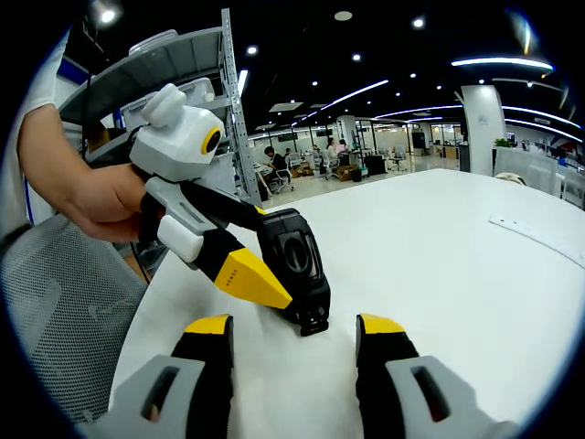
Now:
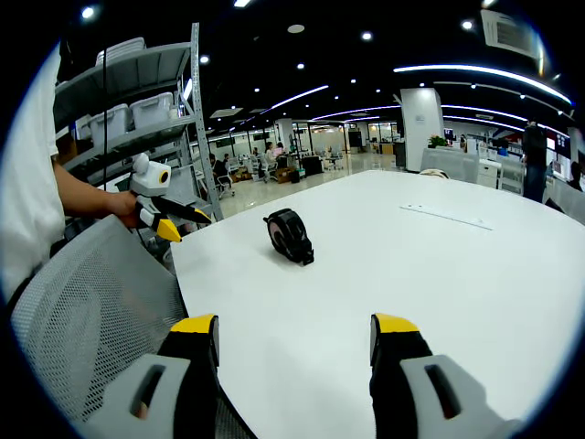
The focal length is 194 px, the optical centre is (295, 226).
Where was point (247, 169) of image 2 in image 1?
[308, 165]
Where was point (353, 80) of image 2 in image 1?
[412, 75]
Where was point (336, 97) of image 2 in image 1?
[398, 93]
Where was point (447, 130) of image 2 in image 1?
[509, 134]
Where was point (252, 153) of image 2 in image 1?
[314, 148]
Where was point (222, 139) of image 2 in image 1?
[284, 134]
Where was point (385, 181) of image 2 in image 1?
[458, 182]
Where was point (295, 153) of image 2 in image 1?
[358, 150]
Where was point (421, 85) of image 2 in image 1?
[481, 82]
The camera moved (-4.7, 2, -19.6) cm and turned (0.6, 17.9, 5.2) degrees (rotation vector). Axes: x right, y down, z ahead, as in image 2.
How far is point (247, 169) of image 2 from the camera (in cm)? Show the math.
Same point in image 1: (308, 165)
Lens distortion: small
Without the rotation = (308, 165) rotated by (-0.6, -17.9, -5.2) degrees = (241, 167)
Shift in x = 241 - 247 = -6 px, too small to triangulate
Depth ≈ 562.2 cm
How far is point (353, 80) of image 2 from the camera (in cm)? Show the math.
Same point in image 1: (412, 75)
Lens distortion: too large to triangulate
Depth ≈ 378.1 cm
